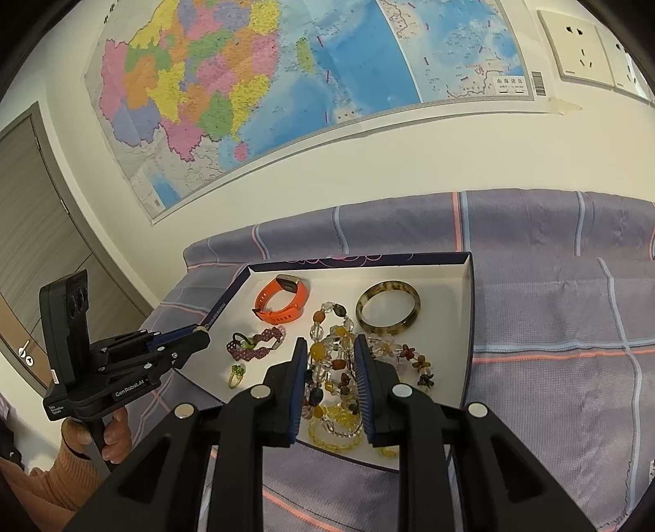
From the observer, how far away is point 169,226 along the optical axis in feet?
1.954

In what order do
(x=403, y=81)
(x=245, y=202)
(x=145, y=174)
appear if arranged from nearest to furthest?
(x=403, y=81) < (x=245, y=202) < (x=145, y=174)

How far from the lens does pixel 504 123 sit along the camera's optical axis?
0.179m

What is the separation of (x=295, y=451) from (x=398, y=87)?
360 millimetres

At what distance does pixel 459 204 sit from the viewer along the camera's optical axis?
0.254 m

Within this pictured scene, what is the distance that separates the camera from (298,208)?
1.261ft

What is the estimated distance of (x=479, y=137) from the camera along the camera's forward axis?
205 millimetres

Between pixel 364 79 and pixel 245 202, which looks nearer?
pixel 364 79

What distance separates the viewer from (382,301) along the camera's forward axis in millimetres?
241

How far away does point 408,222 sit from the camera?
0.297m

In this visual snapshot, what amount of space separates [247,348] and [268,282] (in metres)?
0.106

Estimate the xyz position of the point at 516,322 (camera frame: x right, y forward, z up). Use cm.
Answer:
(15.4, 16.3, -3.2)

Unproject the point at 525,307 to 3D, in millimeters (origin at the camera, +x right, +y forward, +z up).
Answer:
(168, 166, -20)

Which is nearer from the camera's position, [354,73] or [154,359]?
[154,359]

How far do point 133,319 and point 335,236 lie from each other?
1.403 meters

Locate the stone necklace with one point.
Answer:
[328, 352]

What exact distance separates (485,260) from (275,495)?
286 millimetres

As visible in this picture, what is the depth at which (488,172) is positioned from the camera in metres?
0.228
